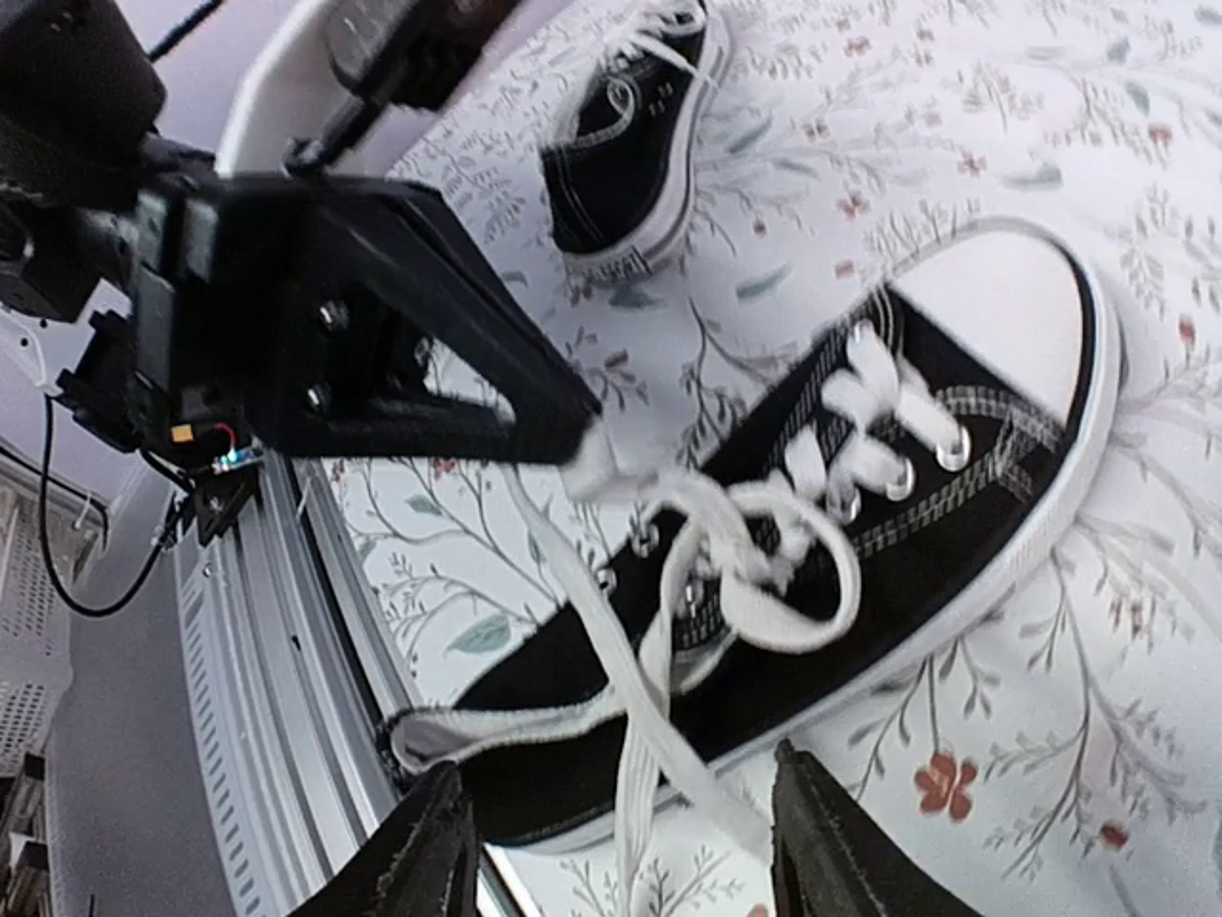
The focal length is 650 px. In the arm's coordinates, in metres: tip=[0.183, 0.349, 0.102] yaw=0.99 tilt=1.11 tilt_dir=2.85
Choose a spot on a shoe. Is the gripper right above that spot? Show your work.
Shoe: pixel (617, 163)
Going straight down, the gripper lands at: (788, 801)
Offset right in the picture ≈ -0.017 m
Offset up in the picture ≈ 0.240 m
Picture right, in the arm's axes = (cos(yaw), sin(yaw)) = (cos(0.99), sin(0.99)) = (0.549, 0.836)
Picture up, in the arm's axes = (-sin(yaw), cos(yaw)) = (-0.836, 0.549)
Move = offset right · picture right + offset up · picture up = -0.017 · (0.549, 0.836) + 0.240 · (-0.836, 0.549) = (-0.210, 0.118) m
Goal = tip + move = (0.183, 0.349) + (-0.210, 0.118) = (-0.027, 0.467) m
Length of the move = √((-0.210)² + 0.118²) = 0.241 m
Lined up (within 0.02 m)? 0.241 ≥ 0.02, so no
